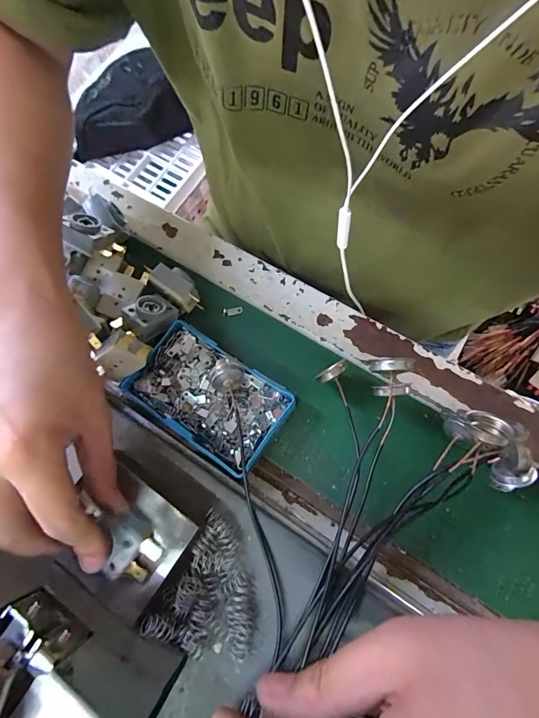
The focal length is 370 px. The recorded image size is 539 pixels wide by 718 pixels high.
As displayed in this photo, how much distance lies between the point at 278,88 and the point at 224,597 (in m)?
0.312

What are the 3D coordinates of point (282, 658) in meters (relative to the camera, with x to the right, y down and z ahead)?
(0.008, 0.177, 0.219)

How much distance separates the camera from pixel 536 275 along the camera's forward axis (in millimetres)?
265

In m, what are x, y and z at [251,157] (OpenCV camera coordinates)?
(-0.013, -0.146, 0.269)

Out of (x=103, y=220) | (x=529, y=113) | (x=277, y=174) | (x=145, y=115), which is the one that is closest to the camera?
(x=529, y=113)

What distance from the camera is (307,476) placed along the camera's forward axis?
11.10 inches

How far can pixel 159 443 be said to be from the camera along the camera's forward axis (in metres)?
0.267

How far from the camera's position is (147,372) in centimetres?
29.2

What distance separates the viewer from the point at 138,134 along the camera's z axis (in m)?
0.603

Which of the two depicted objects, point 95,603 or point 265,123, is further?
point 265,123

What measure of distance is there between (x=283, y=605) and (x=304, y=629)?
0.057 ft

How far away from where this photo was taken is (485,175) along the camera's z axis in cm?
19.8

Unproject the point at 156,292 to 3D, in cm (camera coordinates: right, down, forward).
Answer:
(-9.7, -5.7, 31.8)

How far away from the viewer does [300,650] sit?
0.719ft

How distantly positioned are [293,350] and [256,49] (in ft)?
0.639

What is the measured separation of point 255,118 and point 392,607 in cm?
32.0

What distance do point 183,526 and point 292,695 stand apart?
0.342 ft

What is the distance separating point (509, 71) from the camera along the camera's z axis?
0.508 ft

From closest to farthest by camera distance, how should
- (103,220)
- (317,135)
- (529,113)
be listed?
(529,113), (317,135), (103,220)

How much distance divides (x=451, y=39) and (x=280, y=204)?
6.03 inches

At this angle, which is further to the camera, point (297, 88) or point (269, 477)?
point (269, 477)

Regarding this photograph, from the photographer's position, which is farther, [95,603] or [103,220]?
[103,220]

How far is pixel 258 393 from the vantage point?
286mm
